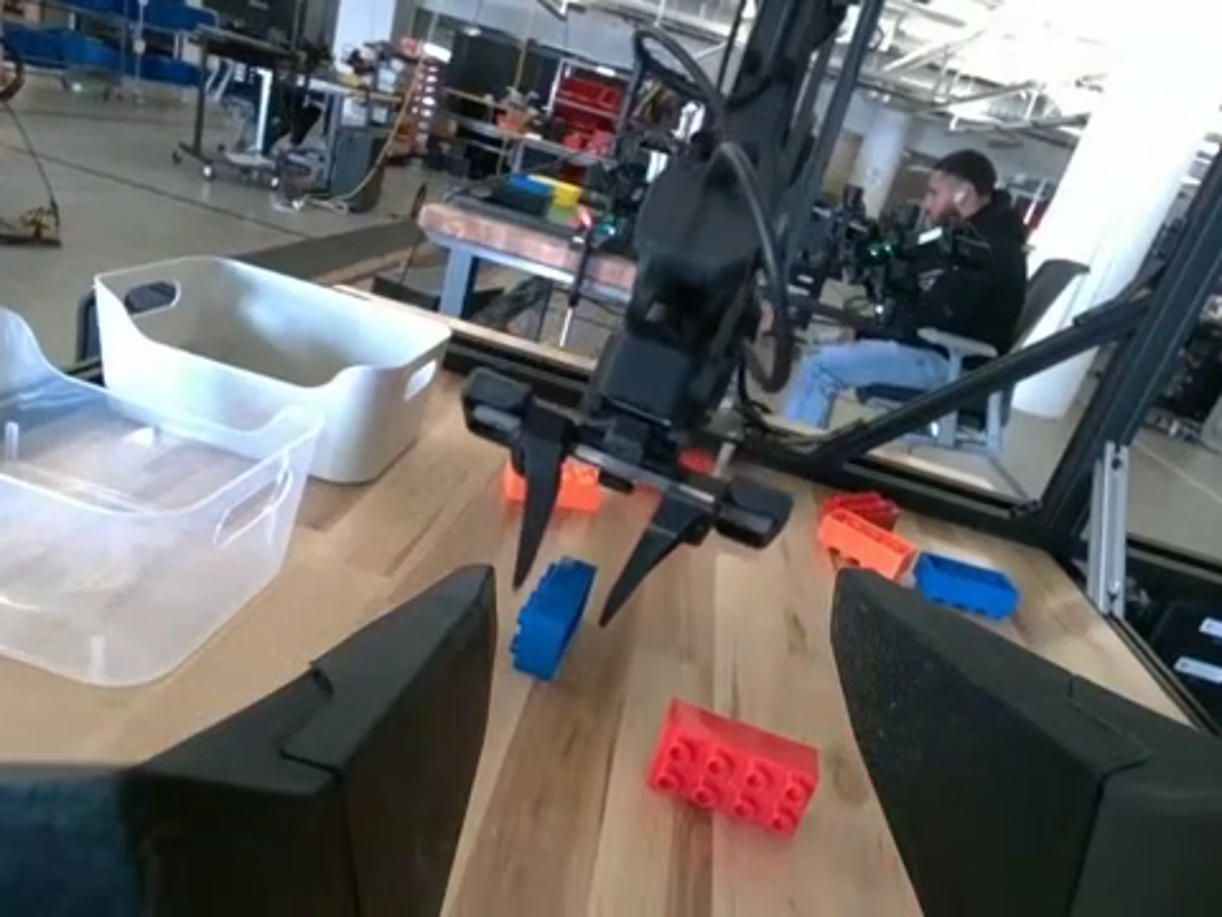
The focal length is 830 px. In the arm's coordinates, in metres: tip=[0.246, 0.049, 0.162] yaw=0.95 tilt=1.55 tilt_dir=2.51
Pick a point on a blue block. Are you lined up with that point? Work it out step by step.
Blue block: at (551, 615)
Where the gripper would land if lowered straight down: below the picture
Error right in the picture ≈ 0.002 m
Error up in the picture ≈ 0.225 m
Picture right, in the arm's axes = (cos(yaw), sin(yaw)) = (cos(0.95), sin(0.95)) = (0.582, 0.813)
Picture up, in the arm's axes = (-sin(yaw), cos(yaw)) = (-0.813, 0.582)
Move = error right × picture right + error up × picture up = 0.002 × (0.582, 0.813) + 0.225 × (-0.813, 0.582) = (-0.182, 0.133) m
New position = tip + move = (0.246, 0.049) + (-0.182, 0.133) = (0.064, 0.182) m
Distance to move = √((-0.182)² + 0.133²) = 0.225 m
Lined up (within 0.02 m)? 0.225 ≥ 0.02, so no
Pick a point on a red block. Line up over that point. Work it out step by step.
Red block: at (737, 767)
Where the gripper would land if lowered straight down: below the picture
Error right in the picture ≈ 0.084 m
Error up in the picture ≈ 0.165 m
Picture right, in the arm's axes = (cos(yaw), sin(yaw)) = (cos(0.95), sin(0.95)) = (0.582, 0.813)
Picture up, in the arm's axes = (-sin(yaw), cos(yaw)) = (-0.813, 0.582)
Move = error right × picture right + error up × picture up = 0.084 × (0.582, 0.813) + 0.165 × (-0.813, 0.582) = (-0.085, 0.164) m
New position = tip + move = (0.246, 0.049) + (-0.085, 0.164) = (0.161, 0.213) m
Distance to move = √((-0.085)² + 0.164²) = 0.185 m
Lined up already (within 0.02 m)? 0.185 ≥ 0.02, so no
